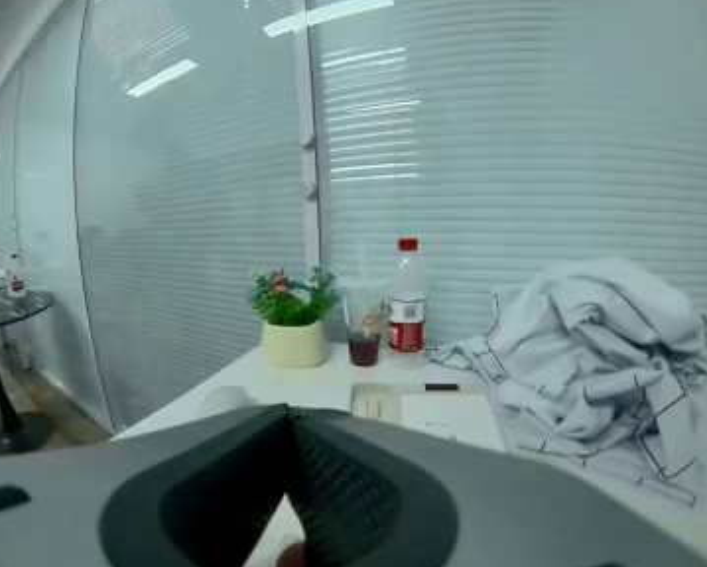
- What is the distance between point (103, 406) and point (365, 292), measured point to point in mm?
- approx. 1536mm
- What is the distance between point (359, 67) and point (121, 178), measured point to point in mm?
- approx. 847mm
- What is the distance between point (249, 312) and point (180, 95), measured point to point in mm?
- approx. 647mm
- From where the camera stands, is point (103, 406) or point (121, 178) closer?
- point (121, 178)
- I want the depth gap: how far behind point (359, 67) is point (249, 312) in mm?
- approx. 191mm
